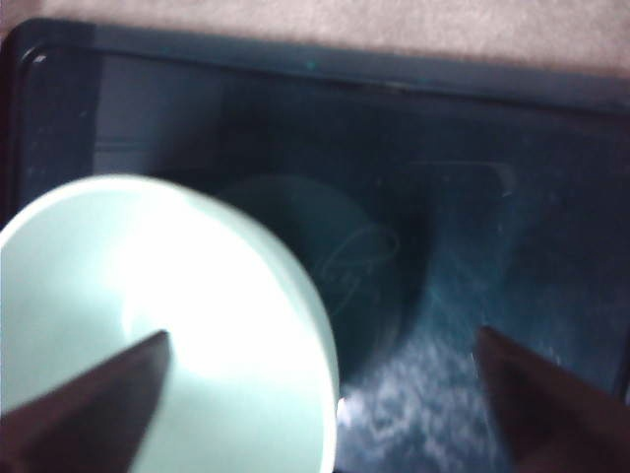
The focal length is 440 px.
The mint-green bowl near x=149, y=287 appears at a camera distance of 17.6 centimeters.
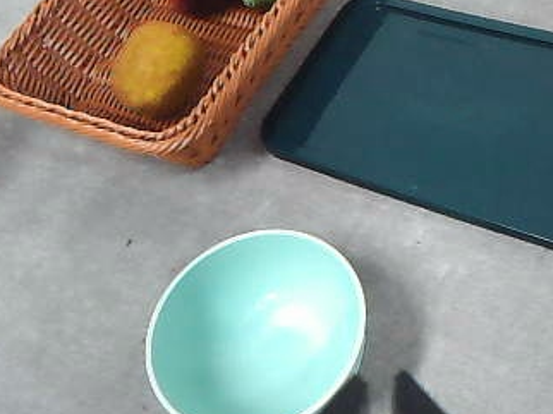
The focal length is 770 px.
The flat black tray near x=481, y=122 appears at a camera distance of 50.8 centimeters.
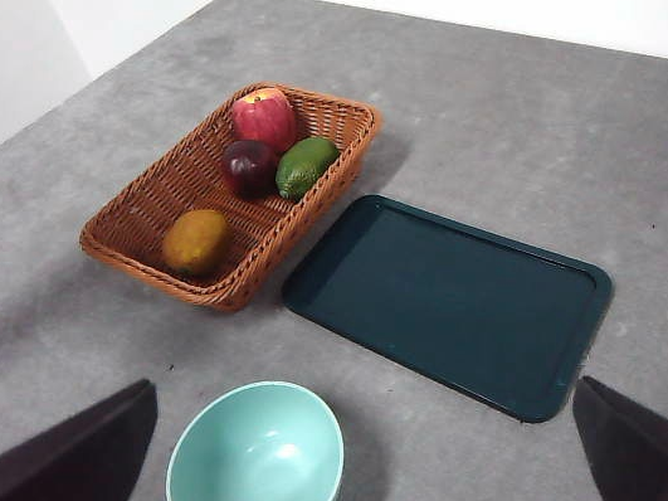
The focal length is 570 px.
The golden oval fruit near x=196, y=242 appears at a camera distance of 53.8 centimeters.
